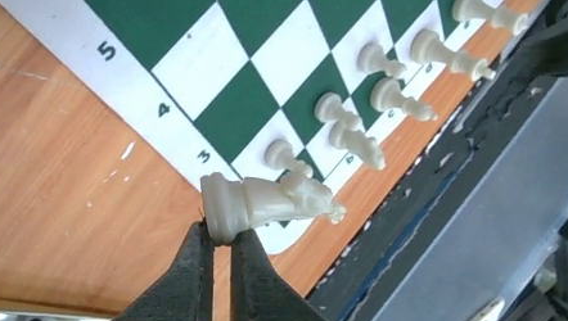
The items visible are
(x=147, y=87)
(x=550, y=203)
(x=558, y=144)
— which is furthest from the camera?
(x=550, y=203)

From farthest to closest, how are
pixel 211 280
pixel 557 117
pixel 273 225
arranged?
1. pixel 557 117
2. pixel 273 225
3. pixel 211 280

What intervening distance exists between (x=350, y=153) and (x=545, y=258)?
669 millimetres

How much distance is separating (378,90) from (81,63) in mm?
177

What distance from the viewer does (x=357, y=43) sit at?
28.5cm

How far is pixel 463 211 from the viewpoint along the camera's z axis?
0.51 m

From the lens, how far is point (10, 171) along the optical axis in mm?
184

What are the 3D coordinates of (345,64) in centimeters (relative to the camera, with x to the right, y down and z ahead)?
(3.0, -4.8, 28.7)

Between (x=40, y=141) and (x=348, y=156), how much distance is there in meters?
0.19

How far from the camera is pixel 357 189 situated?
36.4 cm

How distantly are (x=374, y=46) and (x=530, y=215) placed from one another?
47.7cm

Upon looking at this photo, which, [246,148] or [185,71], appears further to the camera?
[246,148]

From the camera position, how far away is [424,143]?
400mm

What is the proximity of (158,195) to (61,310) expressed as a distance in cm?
6.4

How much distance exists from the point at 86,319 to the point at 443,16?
9.93 inches

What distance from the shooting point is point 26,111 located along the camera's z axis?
0.581ft

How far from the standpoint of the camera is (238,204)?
125 mm

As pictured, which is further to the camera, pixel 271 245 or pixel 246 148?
pixel 271 245

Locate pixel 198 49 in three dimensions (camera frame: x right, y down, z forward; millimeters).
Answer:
(-34, -43, 215)

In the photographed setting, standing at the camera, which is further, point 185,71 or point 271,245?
point 271,245

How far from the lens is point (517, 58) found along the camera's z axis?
1.439 ft

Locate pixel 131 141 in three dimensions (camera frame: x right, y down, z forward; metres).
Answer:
(-0.061, -0.007, 0.215)

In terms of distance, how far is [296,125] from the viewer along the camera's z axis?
28.3 centimetres
